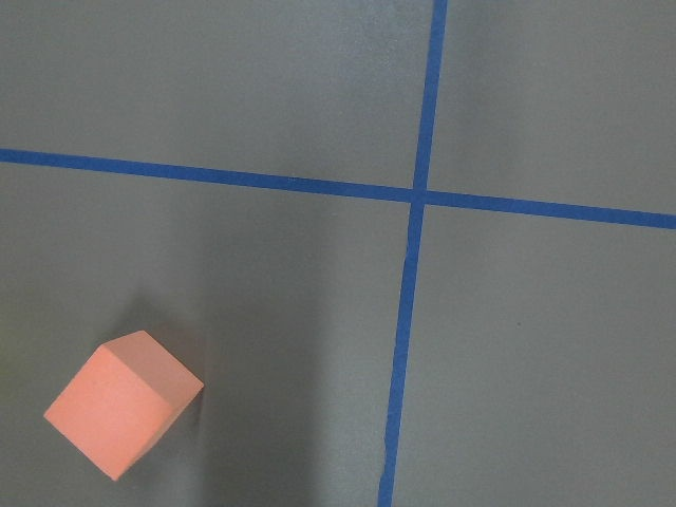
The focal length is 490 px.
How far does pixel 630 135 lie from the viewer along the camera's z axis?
34.4cm

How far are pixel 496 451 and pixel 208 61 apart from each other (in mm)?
354

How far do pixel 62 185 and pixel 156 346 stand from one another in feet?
0.465

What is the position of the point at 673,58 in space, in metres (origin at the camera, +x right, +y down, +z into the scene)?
(0.237, -0.137, 0.342)

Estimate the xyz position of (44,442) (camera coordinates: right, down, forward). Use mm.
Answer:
(-221, 144, 366)

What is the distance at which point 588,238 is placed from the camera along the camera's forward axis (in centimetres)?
34.6

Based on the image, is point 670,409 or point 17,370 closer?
point 670,409

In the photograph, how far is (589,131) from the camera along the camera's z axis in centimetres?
34.6

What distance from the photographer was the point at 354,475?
35.5cm

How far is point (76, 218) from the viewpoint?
14.42 inches

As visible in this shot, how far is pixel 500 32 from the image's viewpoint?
1.146 feet

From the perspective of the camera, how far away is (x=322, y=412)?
1.169ft

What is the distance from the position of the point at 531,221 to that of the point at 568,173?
42 mm

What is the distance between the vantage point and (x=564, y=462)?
34.7 centimetres

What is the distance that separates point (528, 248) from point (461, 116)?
4.19 inches

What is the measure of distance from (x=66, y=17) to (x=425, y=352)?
1.207 ft

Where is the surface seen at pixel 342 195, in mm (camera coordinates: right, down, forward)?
(3, -41, 356)

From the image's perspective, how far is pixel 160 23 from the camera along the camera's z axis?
0.363m

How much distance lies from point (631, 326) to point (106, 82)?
0.423m
